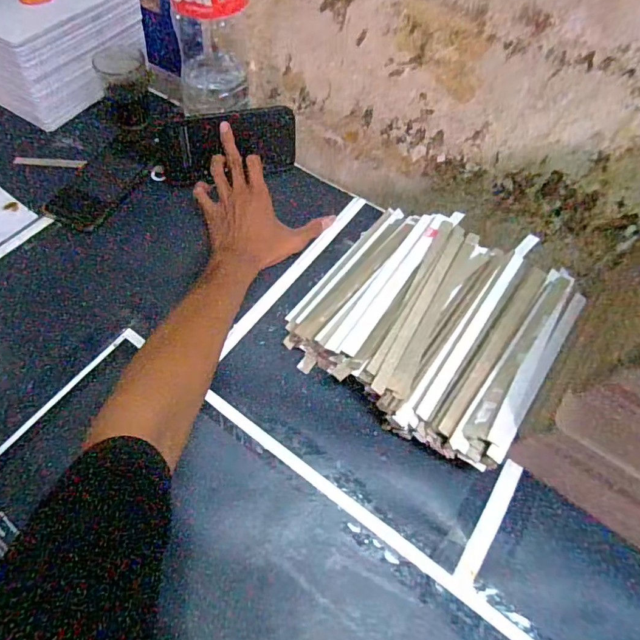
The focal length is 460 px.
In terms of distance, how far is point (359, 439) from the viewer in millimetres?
435

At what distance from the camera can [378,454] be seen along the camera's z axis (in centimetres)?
42.8

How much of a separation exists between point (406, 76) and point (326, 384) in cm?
35.9

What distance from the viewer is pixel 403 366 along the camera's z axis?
427 millimetres

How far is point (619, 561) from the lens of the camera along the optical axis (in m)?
0.408

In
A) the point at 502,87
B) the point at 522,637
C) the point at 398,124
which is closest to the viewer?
the point at 522,637

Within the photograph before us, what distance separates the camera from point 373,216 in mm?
583

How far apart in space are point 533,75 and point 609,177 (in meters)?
0.135

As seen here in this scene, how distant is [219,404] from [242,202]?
23.3cm

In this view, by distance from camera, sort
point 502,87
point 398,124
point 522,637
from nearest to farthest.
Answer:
point 522,637 → point 502,87 → point 398,124

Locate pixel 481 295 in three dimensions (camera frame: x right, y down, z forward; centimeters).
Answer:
(15.4, -2.5, 47.5)

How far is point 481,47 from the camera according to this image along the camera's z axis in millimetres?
471

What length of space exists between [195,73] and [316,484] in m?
0.482

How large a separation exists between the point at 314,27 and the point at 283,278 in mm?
302

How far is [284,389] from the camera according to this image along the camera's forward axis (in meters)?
0.452

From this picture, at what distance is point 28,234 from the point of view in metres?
0.501

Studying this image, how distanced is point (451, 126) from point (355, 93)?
12.5 cm

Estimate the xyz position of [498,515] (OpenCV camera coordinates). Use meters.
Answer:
(0.146, 0.163, 0.416)

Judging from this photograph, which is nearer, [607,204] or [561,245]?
[607,204]

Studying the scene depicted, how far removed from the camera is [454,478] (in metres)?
0.425

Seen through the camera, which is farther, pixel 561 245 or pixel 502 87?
pixel 561 245

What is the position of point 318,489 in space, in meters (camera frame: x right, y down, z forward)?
(-0.005, 0.147, 0.406)

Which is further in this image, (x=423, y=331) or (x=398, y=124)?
(x=398, y=124)
